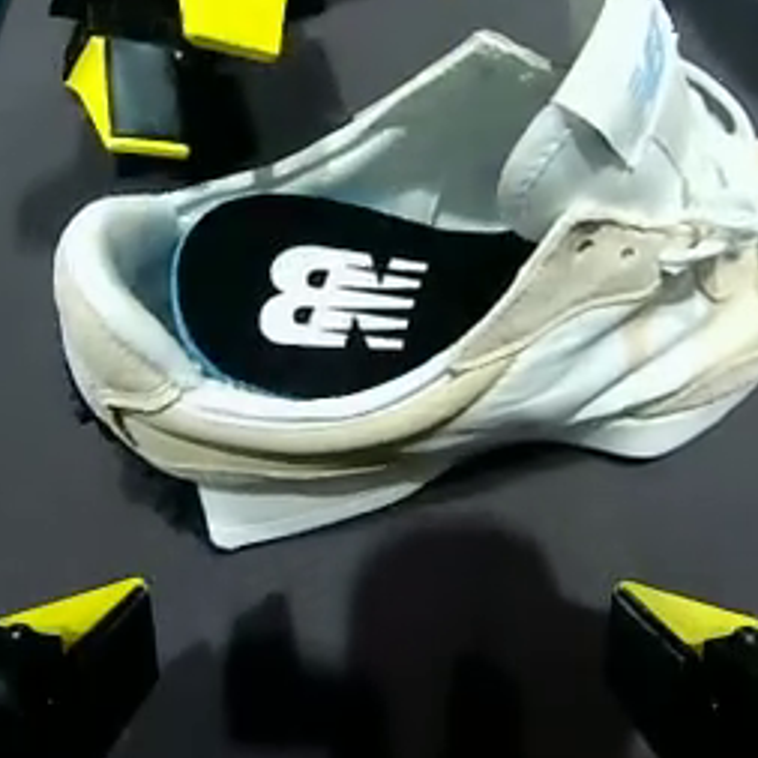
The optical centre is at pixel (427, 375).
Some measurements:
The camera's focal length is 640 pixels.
Express the location of the tongue relative to the camera as a 3D vector in centimetres, with the axes being x right, y down, z forward.
Answer: (3.6, -4.3, 11.4)
Where in 3D space is the white logo, relative to the camera? Use the camera axes x right, y down, z forward and give the answer in centimetres.
Answer: (-2.2, -1.9, 16.5)
I need the 3D location of the sneaker in the camera's coordinate frame (x right, y down, z forward). What is it in centimetres?
Answer: (2.8, -2.2, 12.8)
